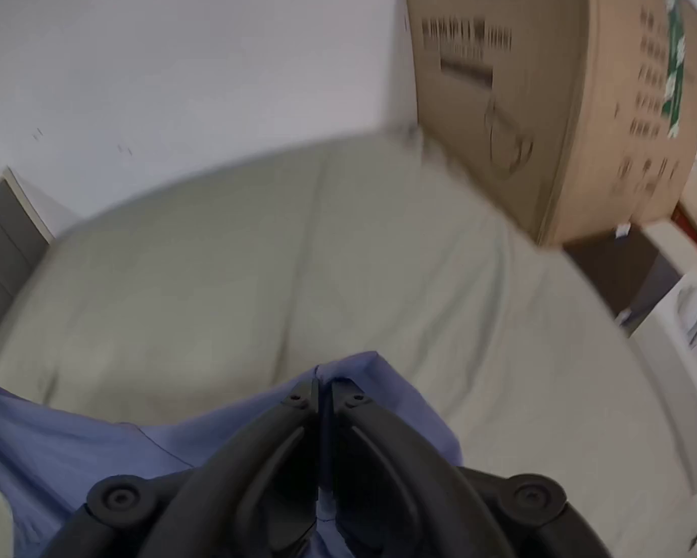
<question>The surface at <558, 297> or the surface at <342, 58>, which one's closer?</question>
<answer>the surface at <558, 297></answer>
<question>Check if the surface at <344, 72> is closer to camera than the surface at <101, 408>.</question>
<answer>no</answer>
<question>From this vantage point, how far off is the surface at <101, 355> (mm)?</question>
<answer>approximately 350 millimeters</answer>
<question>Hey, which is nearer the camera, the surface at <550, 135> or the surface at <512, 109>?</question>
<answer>the surface at <550, 135></answer>
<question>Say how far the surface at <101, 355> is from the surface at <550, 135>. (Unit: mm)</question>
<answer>approximately 767 millimeters</answer>
